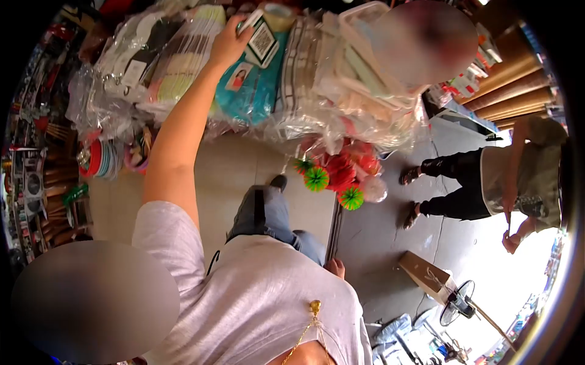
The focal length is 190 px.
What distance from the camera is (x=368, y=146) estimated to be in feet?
1.91

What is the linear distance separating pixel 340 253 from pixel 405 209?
24.72 inches

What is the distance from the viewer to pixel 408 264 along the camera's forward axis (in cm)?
117.0

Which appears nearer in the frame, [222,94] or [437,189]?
[222,94]

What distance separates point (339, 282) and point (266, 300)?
13.6 centimetres

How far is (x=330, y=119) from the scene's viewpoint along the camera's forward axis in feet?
1.54

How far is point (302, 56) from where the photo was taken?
0.40m

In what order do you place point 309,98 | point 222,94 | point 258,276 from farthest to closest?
1. point 309,98
2. point 222,94
3. point 258,276

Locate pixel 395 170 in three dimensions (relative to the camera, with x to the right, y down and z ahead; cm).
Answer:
(82.0, -10.9, 125.0)

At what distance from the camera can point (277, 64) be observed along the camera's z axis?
16.04 inches

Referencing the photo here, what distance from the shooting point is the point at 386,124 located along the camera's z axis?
430mm

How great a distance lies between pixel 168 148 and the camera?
0.23 metres

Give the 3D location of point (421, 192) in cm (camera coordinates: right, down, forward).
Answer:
(110.4, 6.5, 125.1)

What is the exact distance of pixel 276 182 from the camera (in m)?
1.31

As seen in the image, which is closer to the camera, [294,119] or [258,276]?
[258,276]

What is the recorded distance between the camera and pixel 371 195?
557 mm

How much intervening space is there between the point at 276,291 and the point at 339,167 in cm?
54.1

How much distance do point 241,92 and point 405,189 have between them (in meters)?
1.37

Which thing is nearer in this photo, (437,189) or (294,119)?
(294,119)

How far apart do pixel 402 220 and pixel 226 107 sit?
1.45m

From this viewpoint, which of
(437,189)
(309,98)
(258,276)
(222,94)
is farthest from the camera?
(437,189)

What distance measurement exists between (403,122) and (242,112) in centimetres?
42.8

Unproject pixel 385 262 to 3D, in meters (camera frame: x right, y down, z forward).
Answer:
(0.811, 0.644, 1.294)
